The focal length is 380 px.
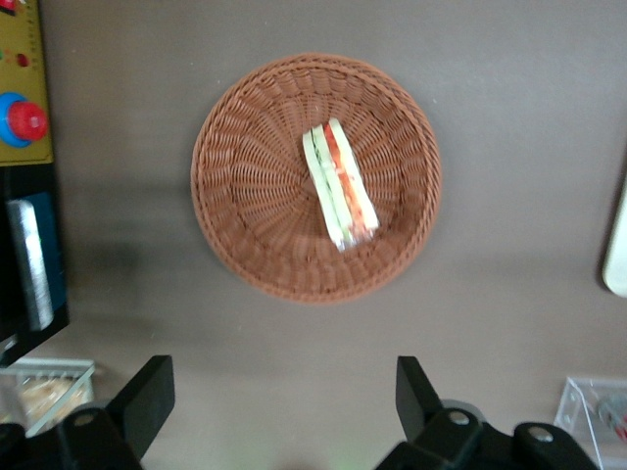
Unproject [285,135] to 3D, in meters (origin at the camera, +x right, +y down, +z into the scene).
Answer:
(-0.038, -0.130, 0.473)

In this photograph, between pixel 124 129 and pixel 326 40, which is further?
pixel 124 129

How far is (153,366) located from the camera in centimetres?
13.5

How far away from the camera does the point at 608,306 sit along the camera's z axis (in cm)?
53.5

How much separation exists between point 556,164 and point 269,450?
61.2 cm

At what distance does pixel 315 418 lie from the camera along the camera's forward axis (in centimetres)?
61.1

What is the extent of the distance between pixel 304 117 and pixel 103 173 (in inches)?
11.09

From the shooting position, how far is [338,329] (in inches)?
22.13

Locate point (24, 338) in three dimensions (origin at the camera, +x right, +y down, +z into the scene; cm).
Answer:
(-35.1, 11.8, 45.6)

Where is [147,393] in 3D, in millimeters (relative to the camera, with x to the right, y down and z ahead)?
(-56, 51, 125)

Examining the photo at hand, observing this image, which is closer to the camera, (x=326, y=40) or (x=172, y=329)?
(x=326, y=40)

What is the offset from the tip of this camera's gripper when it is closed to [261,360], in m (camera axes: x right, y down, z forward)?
(-0.073, 0.133, 0.420)

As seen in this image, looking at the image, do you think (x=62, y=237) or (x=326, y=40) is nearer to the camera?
(x=326, y=40)

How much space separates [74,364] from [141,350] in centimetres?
11.0

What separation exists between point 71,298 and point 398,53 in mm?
570

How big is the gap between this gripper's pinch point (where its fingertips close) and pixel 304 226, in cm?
35.1

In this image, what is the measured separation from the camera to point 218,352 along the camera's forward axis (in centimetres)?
58.1

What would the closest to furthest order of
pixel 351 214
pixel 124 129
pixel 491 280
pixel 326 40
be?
1. pixel 351 214
2. pixel 326 40
3. pixel 124 129
4. pixel 491 280

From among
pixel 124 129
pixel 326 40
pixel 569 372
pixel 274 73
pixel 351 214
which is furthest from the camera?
pixel 569 372

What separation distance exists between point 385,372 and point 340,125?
1.220 feet

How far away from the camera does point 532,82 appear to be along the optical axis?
0.456m

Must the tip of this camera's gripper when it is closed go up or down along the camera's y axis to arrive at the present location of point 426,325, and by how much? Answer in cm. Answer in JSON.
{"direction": "down", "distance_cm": 7.3}

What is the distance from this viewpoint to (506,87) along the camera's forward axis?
0.459 m

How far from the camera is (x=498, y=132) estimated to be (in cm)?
47.4

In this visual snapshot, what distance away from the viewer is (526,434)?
0.315 ft

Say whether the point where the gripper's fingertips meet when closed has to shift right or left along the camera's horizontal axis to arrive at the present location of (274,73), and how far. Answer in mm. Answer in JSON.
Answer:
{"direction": "left", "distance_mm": 34}

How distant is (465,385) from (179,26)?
0.634m
